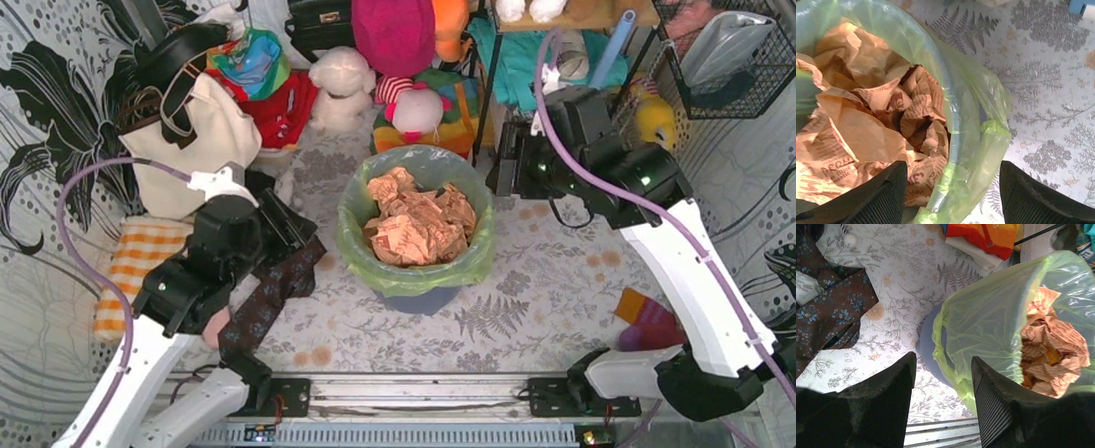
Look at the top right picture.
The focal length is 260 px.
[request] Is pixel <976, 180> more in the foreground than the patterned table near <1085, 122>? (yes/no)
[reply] yes
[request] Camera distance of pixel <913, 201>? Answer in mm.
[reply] About 286mm.
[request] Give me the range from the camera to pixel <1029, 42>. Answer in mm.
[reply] It's roughly 449mm from the lens.
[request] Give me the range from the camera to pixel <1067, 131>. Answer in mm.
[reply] Pixel <1067, 131> sits about 425mm away.
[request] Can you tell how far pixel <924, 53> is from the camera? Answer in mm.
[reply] The camera is 219mm from pixel <924, 53>.
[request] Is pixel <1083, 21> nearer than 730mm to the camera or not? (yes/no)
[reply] yes
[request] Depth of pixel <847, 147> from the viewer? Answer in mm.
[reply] About 221mm.
